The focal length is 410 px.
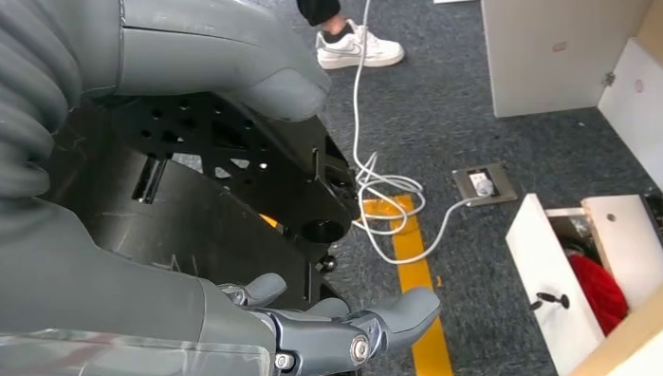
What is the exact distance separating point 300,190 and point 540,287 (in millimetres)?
611

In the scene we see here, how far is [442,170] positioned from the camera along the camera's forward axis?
3.640 feet

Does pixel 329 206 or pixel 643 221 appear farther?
pixel 643 221

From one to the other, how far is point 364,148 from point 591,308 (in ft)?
2.30

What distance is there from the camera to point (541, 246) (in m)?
0.77

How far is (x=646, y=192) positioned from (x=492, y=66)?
0.48m

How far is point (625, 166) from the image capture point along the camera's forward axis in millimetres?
1047

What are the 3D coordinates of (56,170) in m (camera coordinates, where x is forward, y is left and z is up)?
(0.185, 0.126, 0.008)

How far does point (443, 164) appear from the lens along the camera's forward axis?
3.684ft

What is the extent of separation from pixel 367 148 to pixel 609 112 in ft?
2.25

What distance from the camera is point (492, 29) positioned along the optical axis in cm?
100.9

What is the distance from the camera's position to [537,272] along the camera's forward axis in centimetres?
79.7

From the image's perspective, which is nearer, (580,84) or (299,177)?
(299,177)

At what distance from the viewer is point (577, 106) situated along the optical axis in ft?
3.93

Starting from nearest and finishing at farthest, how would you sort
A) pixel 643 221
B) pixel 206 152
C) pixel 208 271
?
pixel 208 271, pixel 206 152, pixel 643 221

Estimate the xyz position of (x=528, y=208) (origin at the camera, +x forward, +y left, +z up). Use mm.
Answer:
(806, -390, -40)

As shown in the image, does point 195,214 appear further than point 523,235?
No

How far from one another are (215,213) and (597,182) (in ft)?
3.52

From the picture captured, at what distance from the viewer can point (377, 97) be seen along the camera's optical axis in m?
1.34

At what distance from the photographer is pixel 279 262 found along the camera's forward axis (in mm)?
292

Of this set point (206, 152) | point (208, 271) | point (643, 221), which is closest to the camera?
point (208, 271)

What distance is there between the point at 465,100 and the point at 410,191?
411 millimetres

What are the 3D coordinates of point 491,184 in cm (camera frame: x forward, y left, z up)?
(105.6, -41.4, 0.8)
